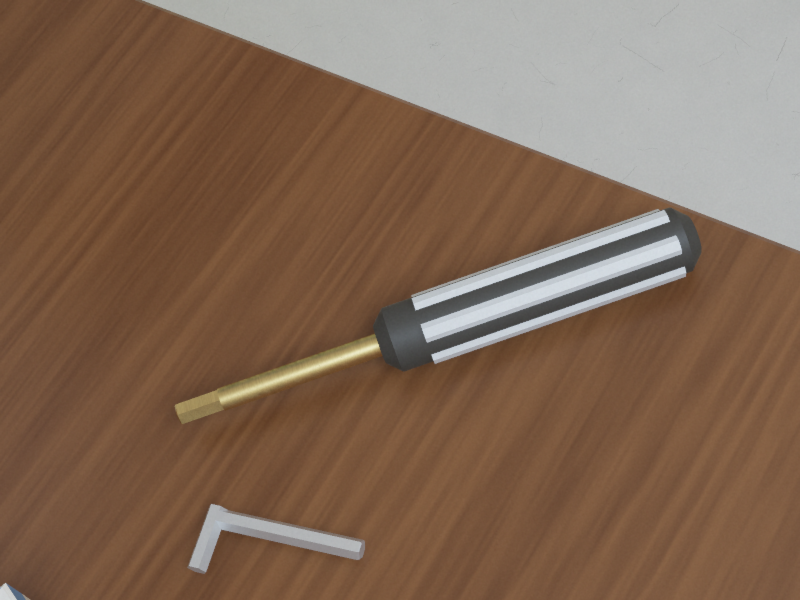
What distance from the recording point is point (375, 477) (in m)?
0.28

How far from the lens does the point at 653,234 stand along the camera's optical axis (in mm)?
278

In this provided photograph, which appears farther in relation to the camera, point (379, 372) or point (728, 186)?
point (728, 186)

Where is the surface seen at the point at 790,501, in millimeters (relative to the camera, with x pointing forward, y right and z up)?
(260, 77, -40)

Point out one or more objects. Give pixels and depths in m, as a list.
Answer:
- hex key (267, 532): 0.275 m

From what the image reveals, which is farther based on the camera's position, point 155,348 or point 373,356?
point 155,348

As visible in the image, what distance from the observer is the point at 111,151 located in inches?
13.37

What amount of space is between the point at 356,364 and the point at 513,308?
3.6 centimetres

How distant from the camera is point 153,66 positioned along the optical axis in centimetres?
35.1

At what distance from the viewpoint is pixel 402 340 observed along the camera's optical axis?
0.917 feet

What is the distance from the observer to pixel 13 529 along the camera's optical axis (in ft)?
0.96

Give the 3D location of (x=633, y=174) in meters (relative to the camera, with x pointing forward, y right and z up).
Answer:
(1.024, 0.181, 0.097)

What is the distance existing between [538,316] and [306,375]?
0.05 m

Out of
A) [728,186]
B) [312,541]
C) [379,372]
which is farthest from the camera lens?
[728,186]

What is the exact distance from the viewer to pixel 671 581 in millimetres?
257

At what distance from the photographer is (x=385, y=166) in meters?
0.32

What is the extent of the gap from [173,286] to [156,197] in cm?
2.7
